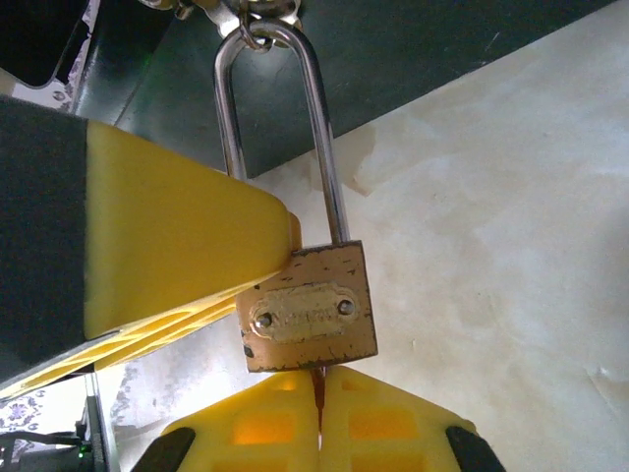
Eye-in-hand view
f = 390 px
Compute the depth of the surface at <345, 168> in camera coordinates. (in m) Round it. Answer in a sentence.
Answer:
The surface at <345, 168> is at a depth of 0.14 m.
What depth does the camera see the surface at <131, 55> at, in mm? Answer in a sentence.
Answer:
The distance between the lens and the surface at <131, 55> is 101 mm.
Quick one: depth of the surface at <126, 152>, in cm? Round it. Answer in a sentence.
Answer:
Looking through the camera, the surface at <126, 152> is about 6 cm away.
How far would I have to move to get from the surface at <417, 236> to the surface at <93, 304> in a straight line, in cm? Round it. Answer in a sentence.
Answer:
From the surface at <417, 236> to the surface at <93, 304> it is 8 cm.
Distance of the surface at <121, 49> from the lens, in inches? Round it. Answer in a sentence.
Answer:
The distance between the lens and the surface at <121, 49> is 4 in.
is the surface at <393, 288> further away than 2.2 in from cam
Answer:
yes
